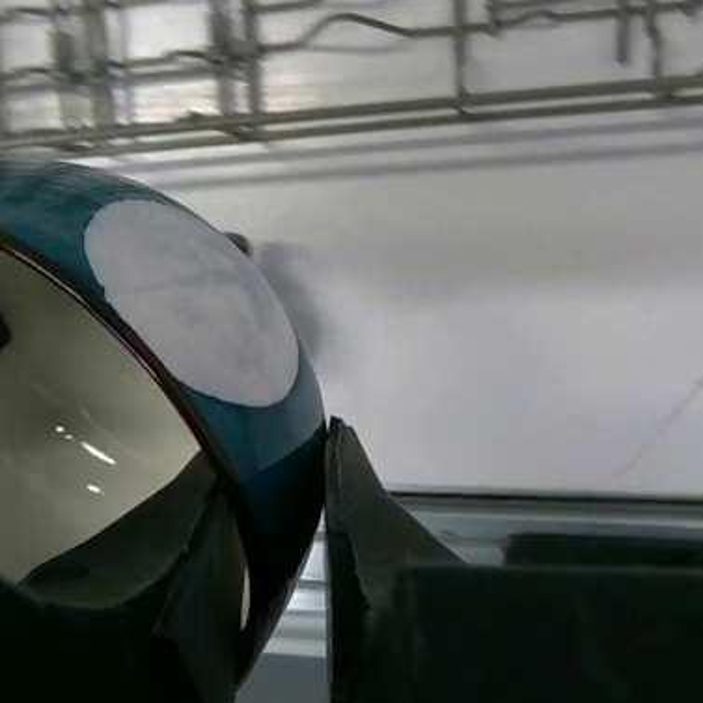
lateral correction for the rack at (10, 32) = Left
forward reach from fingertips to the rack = 28.0 cm
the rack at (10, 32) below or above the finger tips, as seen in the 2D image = Above
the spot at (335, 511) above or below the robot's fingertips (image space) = Below
